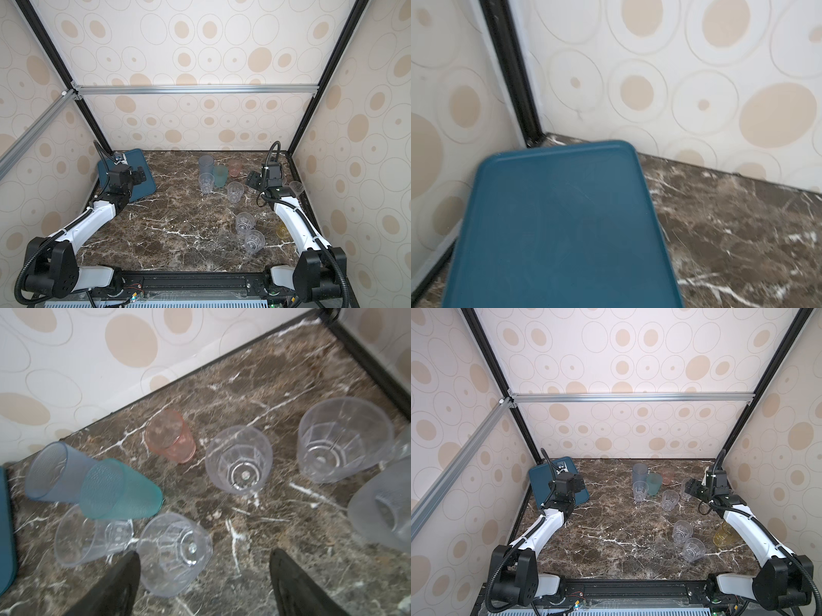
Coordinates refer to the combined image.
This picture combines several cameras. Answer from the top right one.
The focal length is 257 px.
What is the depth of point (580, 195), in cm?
40.7
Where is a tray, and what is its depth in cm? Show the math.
Pixel: (567, 257)
Opposite edges: (447, 279), (675, 279)
Apparent span = 675 − 447 = 228 px
Real span ≈ 27.9 cm
Depth = focal length × real span / apparent span = 257 × 27.9 / 228 = 31.4 cm
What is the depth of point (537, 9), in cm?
38.6
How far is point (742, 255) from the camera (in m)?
0.35
